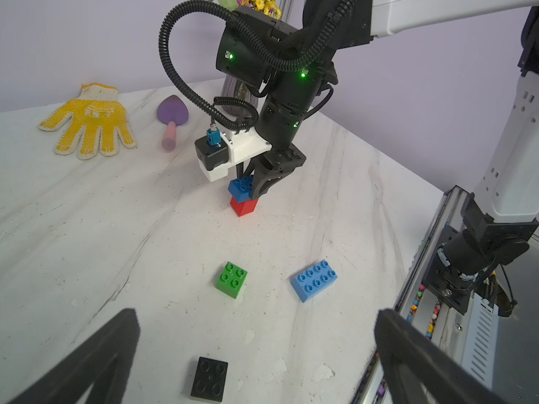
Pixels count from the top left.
how far do I still have to push forward to be even with the green brick
Tell me briefly.
Close to 17.9 cm.
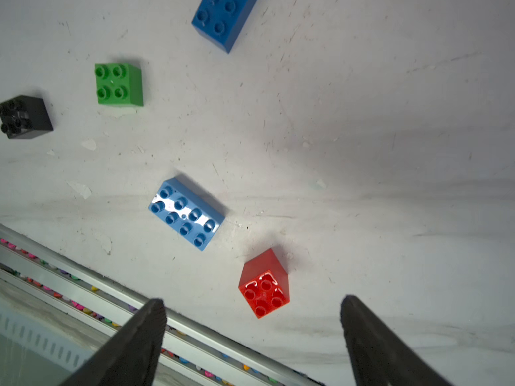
how far do I still have to push forward to be even with the blue brick at pixel <227, 5>
Tell me briefly.
Close to 15.1 cm.
